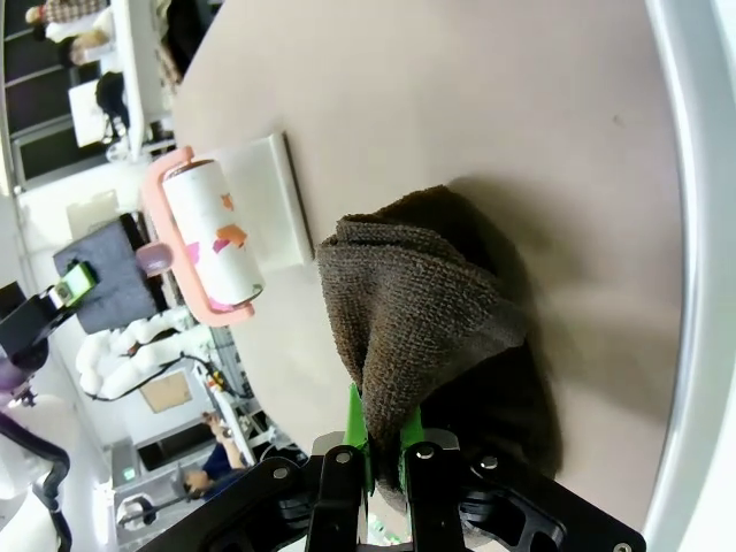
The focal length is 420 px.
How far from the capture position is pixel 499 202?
16.9cm

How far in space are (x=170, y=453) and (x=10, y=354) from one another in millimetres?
6156

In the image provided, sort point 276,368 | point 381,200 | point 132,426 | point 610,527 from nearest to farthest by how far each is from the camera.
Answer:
point 610,527 < point 381,200 < point 276,368 < point 132,426

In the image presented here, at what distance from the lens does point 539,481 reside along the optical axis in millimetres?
83

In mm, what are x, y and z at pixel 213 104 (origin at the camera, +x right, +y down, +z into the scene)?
(-186, -218, 452)

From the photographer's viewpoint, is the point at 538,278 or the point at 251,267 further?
the point at 251,267

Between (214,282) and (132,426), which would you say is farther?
(132,426)

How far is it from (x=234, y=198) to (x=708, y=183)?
12.67 inches

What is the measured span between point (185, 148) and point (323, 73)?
0.389 ft

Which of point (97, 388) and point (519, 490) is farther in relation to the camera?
point (97, 388)

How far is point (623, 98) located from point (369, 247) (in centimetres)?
9.6

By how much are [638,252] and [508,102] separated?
7.5cm

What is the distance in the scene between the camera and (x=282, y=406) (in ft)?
2.061

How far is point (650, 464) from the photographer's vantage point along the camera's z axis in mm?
136

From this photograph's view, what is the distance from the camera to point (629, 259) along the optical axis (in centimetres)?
12.6

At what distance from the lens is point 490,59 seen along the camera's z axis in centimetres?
14.6

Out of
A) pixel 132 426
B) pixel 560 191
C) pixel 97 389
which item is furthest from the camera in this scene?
pixel 132 426

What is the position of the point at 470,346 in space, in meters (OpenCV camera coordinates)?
(0.029, 0.017, 0.113)

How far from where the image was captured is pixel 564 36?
0.116m

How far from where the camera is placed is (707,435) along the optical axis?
0.330ft

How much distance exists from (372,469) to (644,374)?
0.107 metres

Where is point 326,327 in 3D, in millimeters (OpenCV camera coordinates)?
(-37, 38, 370)

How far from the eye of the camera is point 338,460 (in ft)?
0.316
